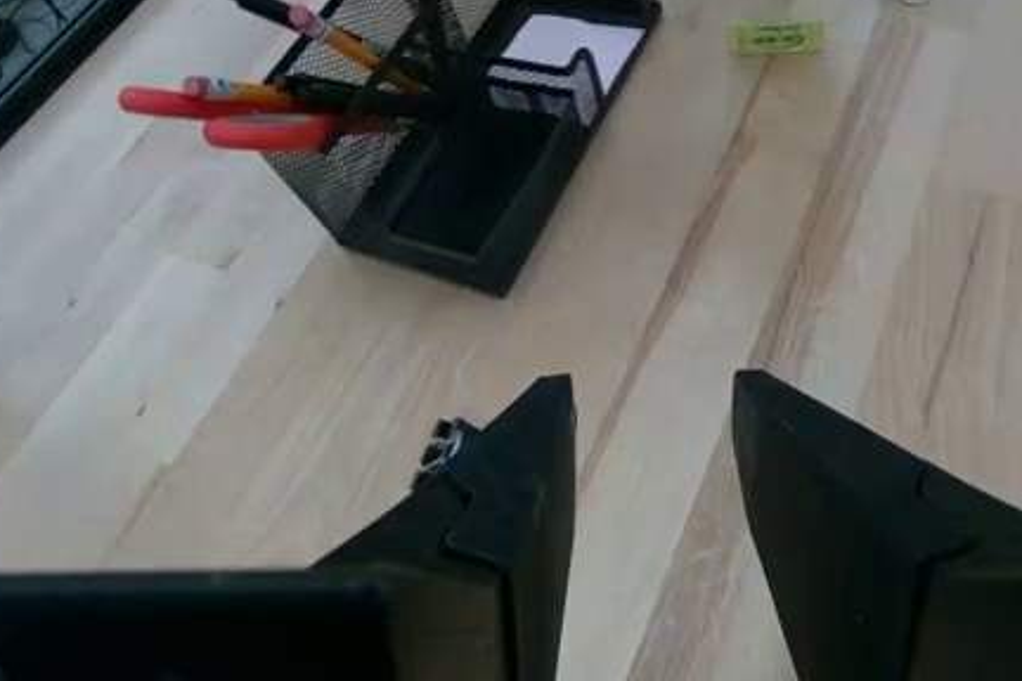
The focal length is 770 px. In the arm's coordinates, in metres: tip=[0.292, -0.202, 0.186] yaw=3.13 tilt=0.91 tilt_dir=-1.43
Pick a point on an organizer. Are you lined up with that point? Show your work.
Organizer: pixel (436, 192)
Going straight down, the gripper lands at: (709, 597)
Gap right in the image ~ -0.125 m
Gap up in the image ~ 0.201 m
Image right, in the arm's axes = (cos(yaw), sin(yaw)) = (cos(3.13), sin(3.13)) = (-1.000, 0.012)
Image up, in the arm's axes = (-sin(yaw), cos(yaw)) = (-0.012, -1.000)
Move = gap right * image right + gap up * image up = -0.125 * (-1.000, 0.012) + 0.201 * (-0.012, -1.000) = (0.123, -0.203) m
New position = tip + move = (0.292, -0.202) + (0.123, -0.203) = (0.415, -0.405) m
Distance to move = sqrt(0.123**2 + (-0.203)**2) = 0.237 m
Lined up (within 0.02 m)? 0.237 >= 0.02, so no
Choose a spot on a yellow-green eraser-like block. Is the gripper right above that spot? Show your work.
Yellow-green eraser-like block: pixel (762, 39)
Going straight down, the gripper lands at: (709, 597)
Gap right in the image ~ 0.054 m
Gap up in the image ~ 0.283 m
Image right, in the arm's axes = (cos(yaw), sin(yaw)) = (cos(3.13), sin(3.13)) = (-1.000, 0.012)
Image up, in the arm's axes = (-sin(yaw), cos(yaw)) = (-0.012, -1.000)
Move = gap right * image right + gap up * image up = 0.054 * (-1.000, 0.012) + 0.283 * (-0.012, -1.000) = (-0.057, -0.282) m
New position = tip + move = (0.292, -0.202) + (-0.057, -0.282) = (0.235, -0.484) m
Distance to move = sqrt((-0.057)**2 + (-0.282)**2) = 0.288 m
Lined up (within 0.02 m)? 0.288 >= 0.02, so no
